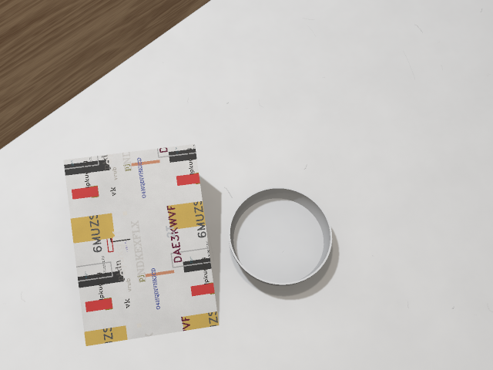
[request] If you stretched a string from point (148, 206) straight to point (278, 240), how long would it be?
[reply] about 13.8 centimeters
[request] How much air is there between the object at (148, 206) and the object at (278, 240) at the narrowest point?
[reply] about 2.1 centimeters
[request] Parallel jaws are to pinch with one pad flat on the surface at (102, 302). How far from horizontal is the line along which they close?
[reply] about 69 deg
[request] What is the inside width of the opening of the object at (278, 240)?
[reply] about 10.1 centimeters
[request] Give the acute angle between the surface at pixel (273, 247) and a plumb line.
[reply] about 90 deg
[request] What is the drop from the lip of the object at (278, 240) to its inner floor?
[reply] about 1.7 centimeters
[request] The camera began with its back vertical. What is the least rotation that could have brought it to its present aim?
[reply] about 65 deg
